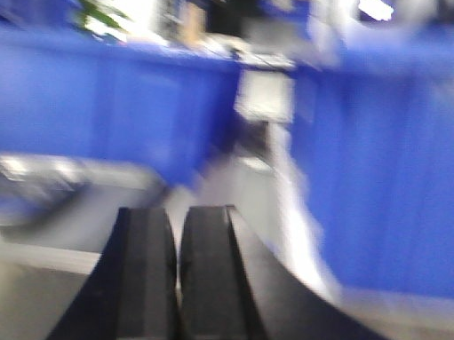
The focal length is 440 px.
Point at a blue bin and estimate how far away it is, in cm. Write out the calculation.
Location: (371, 147)
Opposite edges: (372, 45), (372, 288)
Apparent size = 288 − 45 = 243 px
True size ≈ 15.6 cm
Depth = focal length × true size ÷ apparent size = 440 × 15.6 ÷ 243 = 28.2 cm
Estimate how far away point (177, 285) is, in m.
0.087
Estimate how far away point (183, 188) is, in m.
0.509
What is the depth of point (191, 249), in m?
0.095
